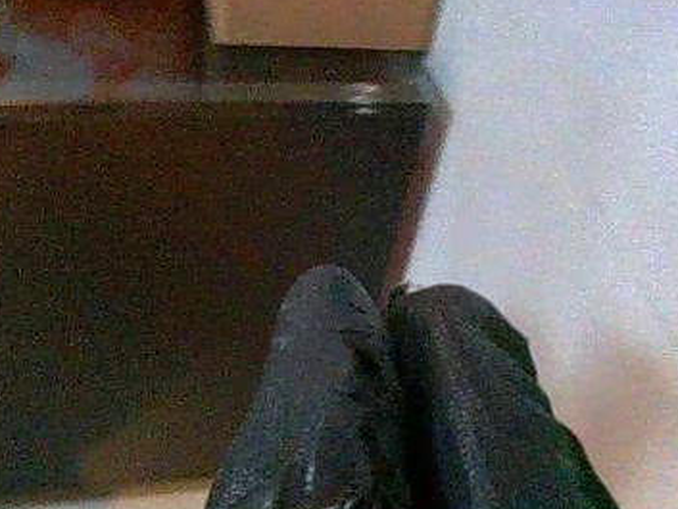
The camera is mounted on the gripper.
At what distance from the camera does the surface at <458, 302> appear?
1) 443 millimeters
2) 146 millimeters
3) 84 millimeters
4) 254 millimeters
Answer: 3)
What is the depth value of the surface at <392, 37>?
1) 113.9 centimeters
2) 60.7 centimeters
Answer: 2)
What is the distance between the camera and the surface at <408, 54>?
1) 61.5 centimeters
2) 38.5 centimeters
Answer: 1)
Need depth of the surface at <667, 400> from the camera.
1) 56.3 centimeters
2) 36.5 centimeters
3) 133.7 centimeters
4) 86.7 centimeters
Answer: 2)
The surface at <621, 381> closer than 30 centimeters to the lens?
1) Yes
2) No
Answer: 2)
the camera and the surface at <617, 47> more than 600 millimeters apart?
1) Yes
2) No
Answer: 2)
